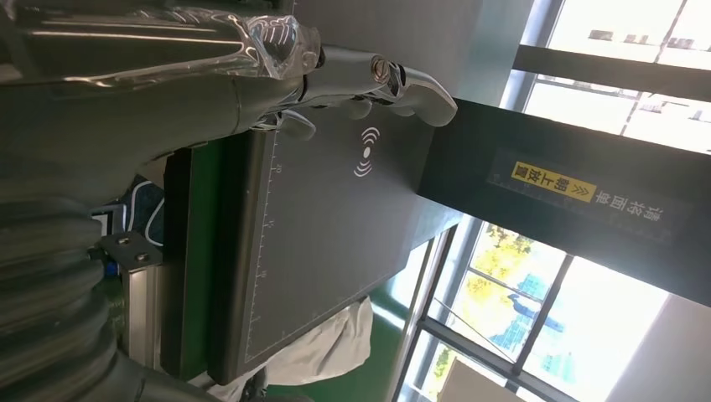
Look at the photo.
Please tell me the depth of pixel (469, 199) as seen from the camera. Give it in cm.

46.7 centimetres

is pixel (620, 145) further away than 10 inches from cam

Yes

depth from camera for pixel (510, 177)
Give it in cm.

43.1 centimetres

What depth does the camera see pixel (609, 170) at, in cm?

36.6 centimetres

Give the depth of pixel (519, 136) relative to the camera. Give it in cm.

41.7 centimetres

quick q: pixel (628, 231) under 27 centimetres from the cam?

No

